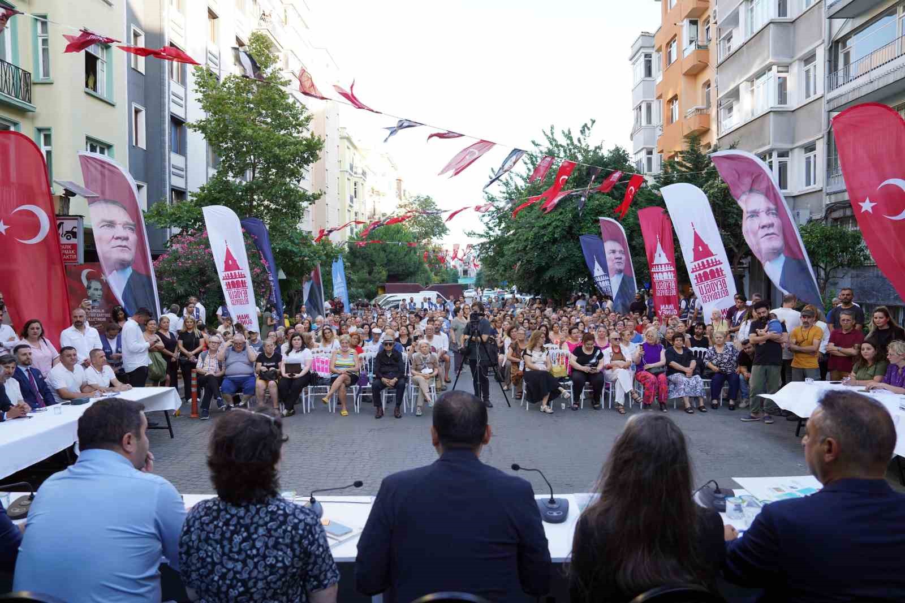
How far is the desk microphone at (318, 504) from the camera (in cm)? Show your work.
Edge pixels: (316, 515), (362, 480)
Physical size parallel to the image plane: about 32.5 cm
Size in pixels = sqrt((362 - 316)^2 + (515 - 480)^2) = 58 px
Focal length: about 660 px
Distance = focal length * physical size / size in pixels = 660 * 32.5 / 58 = 369.8 cm
